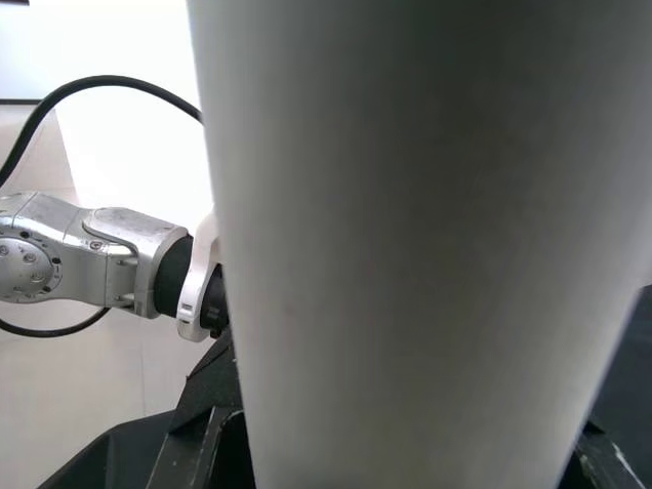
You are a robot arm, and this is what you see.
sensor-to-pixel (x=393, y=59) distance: 0.039 m.
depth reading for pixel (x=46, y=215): 0.248 m.
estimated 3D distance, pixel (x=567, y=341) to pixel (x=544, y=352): 0.003 m.
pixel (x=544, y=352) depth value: 0.051 m.
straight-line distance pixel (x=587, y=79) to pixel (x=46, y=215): 0.284 m.
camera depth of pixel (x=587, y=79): 0.039 m.
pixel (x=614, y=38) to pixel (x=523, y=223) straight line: 0.019 m.
